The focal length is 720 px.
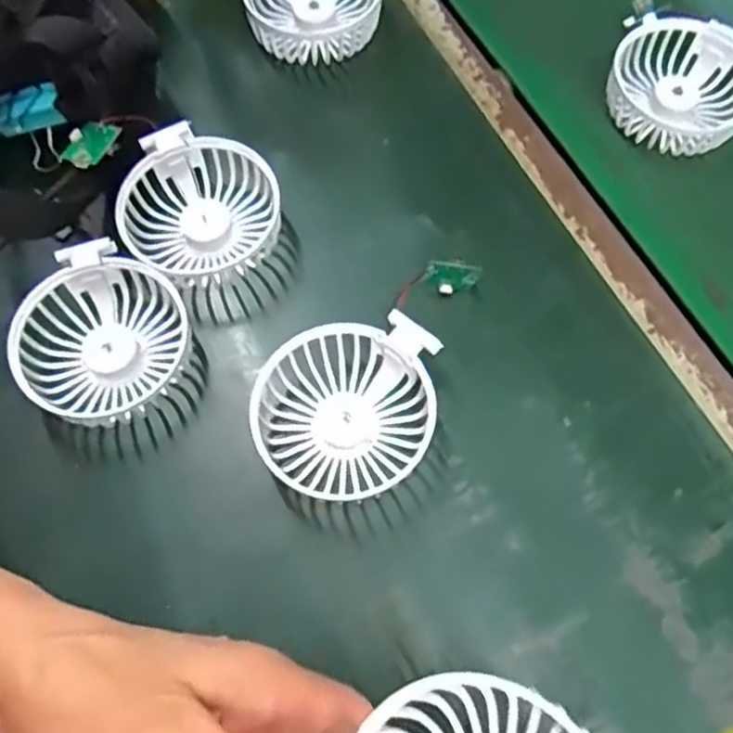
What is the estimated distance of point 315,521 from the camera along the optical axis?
358mm

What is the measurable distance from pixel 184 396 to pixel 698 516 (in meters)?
0.274

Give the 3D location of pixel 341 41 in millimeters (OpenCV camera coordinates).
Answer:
(-16, -209, 460)

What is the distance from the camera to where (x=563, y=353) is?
0.390 metres

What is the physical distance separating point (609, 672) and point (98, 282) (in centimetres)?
32.5

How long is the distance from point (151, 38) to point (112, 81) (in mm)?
32

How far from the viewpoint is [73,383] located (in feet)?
1.251

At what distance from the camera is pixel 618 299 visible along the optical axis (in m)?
0.403

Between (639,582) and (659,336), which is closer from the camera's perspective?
(639,582)

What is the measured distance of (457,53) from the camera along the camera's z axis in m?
0.475

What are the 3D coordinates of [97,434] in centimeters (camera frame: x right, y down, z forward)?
(-14.1, 3.6, 37.6)

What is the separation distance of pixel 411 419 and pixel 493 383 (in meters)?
0.048

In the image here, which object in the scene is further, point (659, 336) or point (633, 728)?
point (659, 336)

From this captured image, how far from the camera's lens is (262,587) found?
0.349 meters

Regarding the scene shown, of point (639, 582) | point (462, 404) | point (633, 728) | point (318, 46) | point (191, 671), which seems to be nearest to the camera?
point (191, 671)

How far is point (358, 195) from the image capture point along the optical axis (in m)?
0.447

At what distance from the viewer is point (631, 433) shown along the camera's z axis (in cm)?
37.1

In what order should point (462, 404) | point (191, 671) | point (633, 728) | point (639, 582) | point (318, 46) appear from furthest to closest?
1. point (318, 46)
2. point (462, 404)
3. point (639, 582)
4. point (633, 728)
5. point (191, 671)

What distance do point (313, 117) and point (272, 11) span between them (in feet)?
0.290

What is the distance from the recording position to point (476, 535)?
1.164 ft

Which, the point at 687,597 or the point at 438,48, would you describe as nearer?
the point at 687,597

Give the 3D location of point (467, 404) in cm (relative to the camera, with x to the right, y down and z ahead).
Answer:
(5.3, 2.0, 37.9)

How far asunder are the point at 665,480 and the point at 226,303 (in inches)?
10.22
